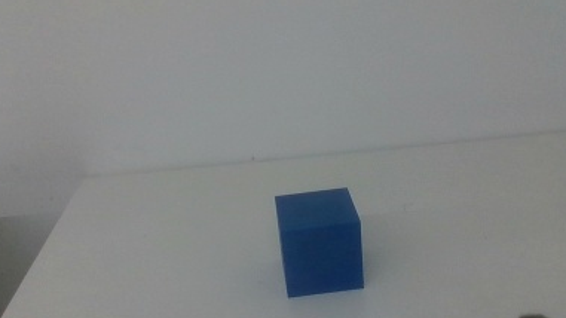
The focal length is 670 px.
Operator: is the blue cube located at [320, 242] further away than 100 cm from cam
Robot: Nope.
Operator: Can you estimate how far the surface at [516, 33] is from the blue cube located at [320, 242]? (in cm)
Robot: About 31.1 cm.
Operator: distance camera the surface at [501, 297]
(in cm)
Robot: About 41.8 cm.
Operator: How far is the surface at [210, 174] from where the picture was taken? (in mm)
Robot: About 633 mm.
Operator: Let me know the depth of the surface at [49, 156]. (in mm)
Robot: About 638 mm.
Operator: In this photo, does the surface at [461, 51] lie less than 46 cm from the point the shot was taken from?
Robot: Nope.
